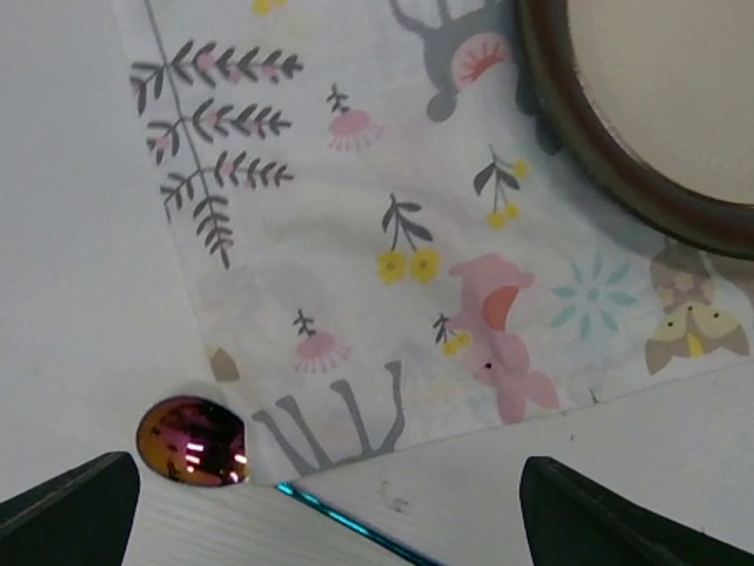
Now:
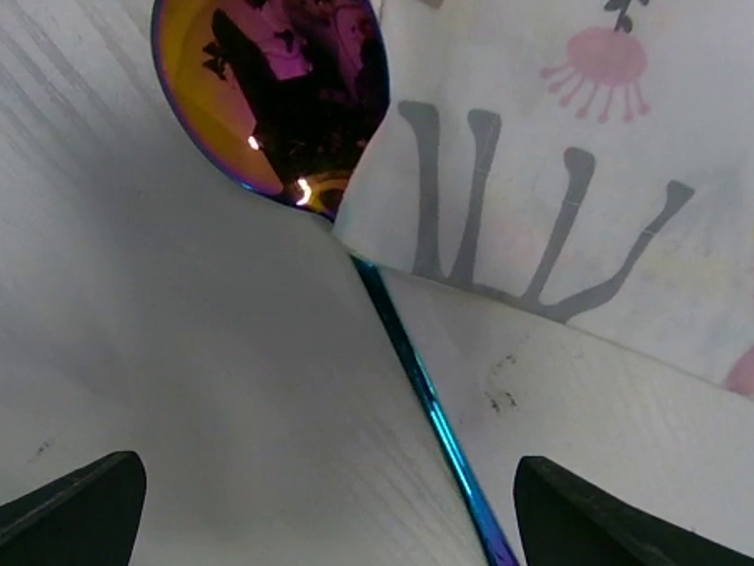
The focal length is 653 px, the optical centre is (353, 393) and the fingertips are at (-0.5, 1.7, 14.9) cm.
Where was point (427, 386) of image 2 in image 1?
[355, 522]
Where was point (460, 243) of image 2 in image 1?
[313, 452]
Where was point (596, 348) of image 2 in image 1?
[422, 450]
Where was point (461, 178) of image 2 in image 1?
[292, 427]
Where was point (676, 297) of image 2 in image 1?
[437, 404]
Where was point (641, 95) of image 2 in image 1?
[343, 346]
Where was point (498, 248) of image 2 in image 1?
[333, 442]
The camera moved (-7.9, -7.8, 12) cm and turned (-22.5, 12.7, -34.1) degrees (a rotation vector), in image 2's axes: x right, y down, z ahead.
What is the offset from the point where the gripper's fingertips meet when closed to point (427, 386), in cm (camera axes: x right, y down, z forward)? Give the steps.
In image 1: (355, 522)
Lens distortion: small
With the camera's turn undone = (355, 522) rotated by (22.5, -12.7, 34.1) degrees = (215, 210)
Parallax in x = 215 - 427 = -212 px
Pixels from centre = 215 - 353 = -138 px
Depth = (focal length * move right - pixels from centre * move ahead) / parallax = (653 * (-7.9) - (-138) * 12) / (-212) = (-5158.7 - (-1656)) / (-212) = -3502.7 / (-212) = 16.5 cm
Right of the camera = (x - centre x) * depth / focal length = (427 - 353) * 16.5 / 653 = 1.9 cm
Down from the camera = (y - centre y) * depth / focal length = (386 - 393) * 16.5 / 653 = -0.2 cm
Offset = (right, down, depth) - fingertips = (1.9, -0.2, 16.5) - (-0.5, 1.7, 14.9) = (2.4, -1.9, 1.6) cm
Is that point where the fingertips would close? no
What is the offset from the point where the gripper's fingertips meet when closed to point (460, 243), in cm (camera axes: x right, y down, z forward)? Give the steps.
In image 1: (313, 452)
Lens distortion: small
With the camera's turn undone = (313, 452) rotated by (22.5, -12.7, 34.1) degrees = (215, 119)
Parallax in x = 215 - 460 = -245 px
Pixels from centre = 215 - 353 = -138 px
Depth = (focal length * move right - pixels from centre * move ahead) / parallax = (653 * (-7.9) - (-138) * 12) / (-245) = (-5158.7 - (-1656)) / (-245) = -3502.7 / (-245) = 14.3 cm
Right of the camera = (x - centre x) * depth / focal length = (460 - 353) * 14.3 / 653 = 2.3 cm
Down from the camera = (y - centre y) * depth / focal length = (243 - 393) * 14.3 / 653 = -3.3 cm
Offset = (right, down, depth) - fingertips = (2.3, -3.3, 14.3) - (-0.5, 1.7, 14.9) = (2.8, -5.0, -0.6) cm
Is that point where the fingertips would close? no
